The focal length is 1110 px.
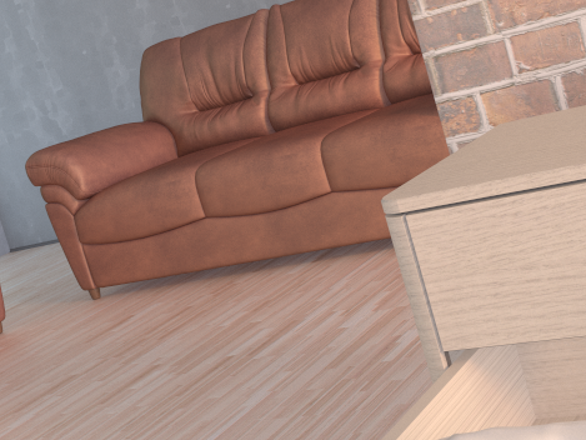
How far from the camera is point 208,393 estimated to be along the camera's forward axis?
2833mm

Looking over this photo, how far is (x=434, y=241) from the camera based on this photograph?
3.53ft

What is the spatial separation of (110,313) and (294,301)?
3.26ft

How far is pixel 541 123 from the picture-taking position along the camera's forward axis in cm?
132

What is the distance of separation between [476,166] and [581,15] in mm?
377

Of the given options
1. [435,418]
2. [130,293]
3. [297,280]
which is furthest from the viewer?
[130,293]

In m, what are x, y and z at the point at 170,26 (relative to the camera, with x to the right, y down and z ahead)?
(-0.68, -1.07, 6.14)

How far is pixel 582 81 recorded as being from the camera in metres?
1.42

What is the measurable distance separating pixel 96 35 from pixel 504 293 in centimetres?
563

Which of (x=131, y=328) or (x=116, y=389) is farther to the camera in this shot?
(x=131, y=328)

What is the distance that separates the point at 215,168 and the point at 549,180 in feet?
10.4

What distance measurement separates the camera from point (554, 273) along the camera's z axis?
1.02 metres

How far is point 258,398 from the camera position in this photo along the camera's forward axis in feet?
8.76

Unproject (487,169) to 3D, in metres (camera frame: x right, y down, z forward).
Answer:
(0.19, -0.05, 1.10)

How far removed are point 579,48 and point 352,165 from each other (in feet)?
7.85

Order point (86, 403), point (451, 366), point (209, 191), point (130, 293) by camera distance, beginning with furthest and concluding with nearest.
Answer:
point (130, 293)
point (209, 191)
point (86, 403)
point (451, 366)

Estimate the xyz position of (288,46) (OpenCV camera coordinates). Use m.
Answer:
(-0.02, -0.73, 4.62)

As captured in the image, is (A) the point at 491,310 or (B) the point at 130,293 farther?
(B) the point at 130,293

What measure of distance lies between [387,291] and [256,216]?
90 centimetres

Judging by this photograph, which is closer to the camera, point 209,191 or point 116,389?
point 116,389

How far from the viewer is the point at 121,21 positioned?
629 centimetres

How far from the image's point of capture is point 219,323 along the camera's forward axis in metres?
3.55

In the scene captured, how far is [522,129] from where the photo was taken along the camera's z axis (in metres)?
1.31
